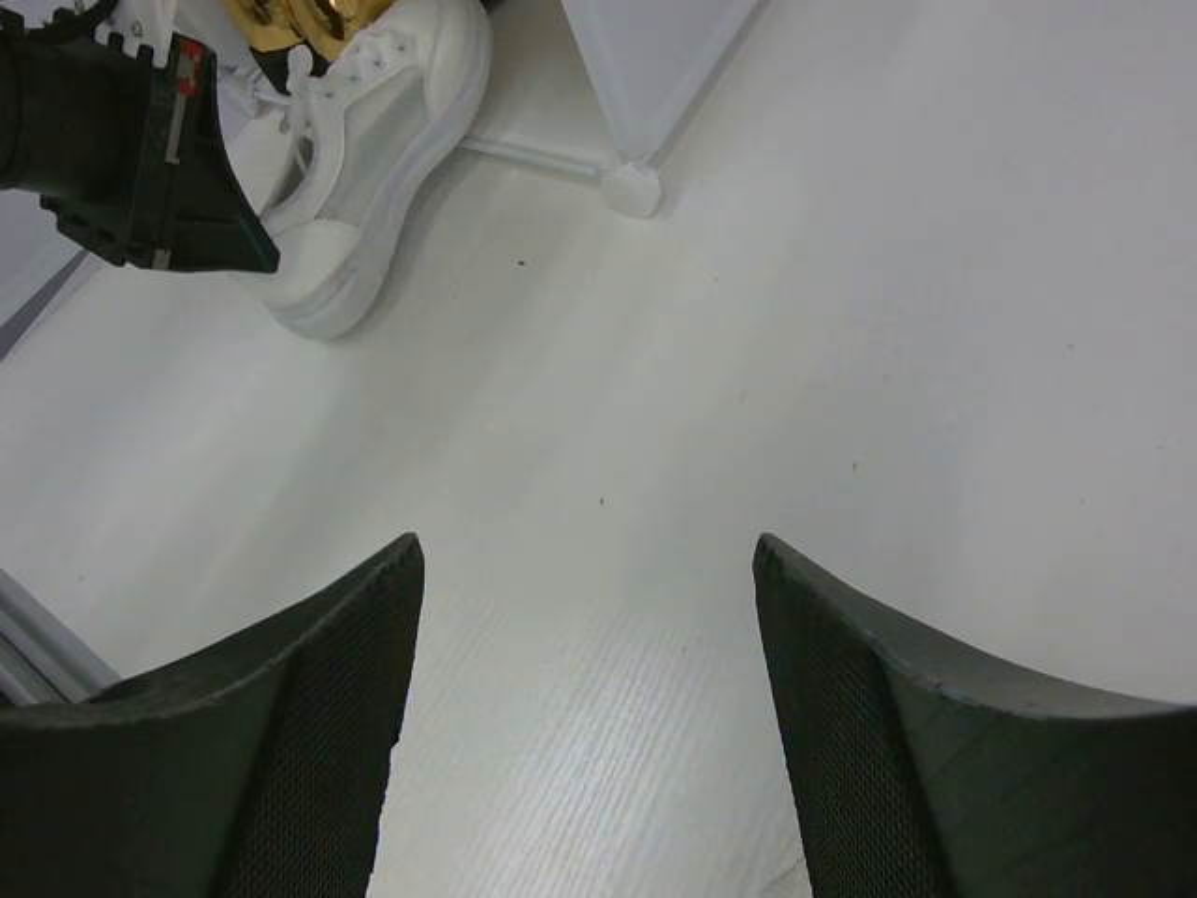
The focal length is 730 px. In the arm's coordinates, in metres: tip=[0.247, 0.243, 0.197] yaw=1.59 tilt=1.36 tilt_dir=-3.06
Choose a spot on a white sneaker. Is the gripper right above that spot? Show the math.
White sneaker: pixel (376, 122)
Where the gripper would land: (733, 697)
Gap right in the image ~ -0.154 m
Gap up in the image ~ 0.305 m
Image right, in the arm's axes = (cos(yaw), sin(yaw)) = (cos(1.59), sin(1.59)) = (-0.019, 1.000)
Image up, in the arm's axes = (-sin(yaw), cos(yaw)) = (-1.000, -0.019)
Move = gap right * image right + gap up * image up = -0.154 * (-0.019, 1.000) + 0.305 * (-1.000, -0.019) = (-0.302, -0.160) m
New position = tip + move = (0.247, 0.243) + (-0.302, -0.160) = (-0.055, 0.083) m
Length of the move = sqrt((-0.302)**2 + (-0.160)**2) = 0.342 m
Lined up (within 0.02 m)? 0.342 >= 0.02, so no
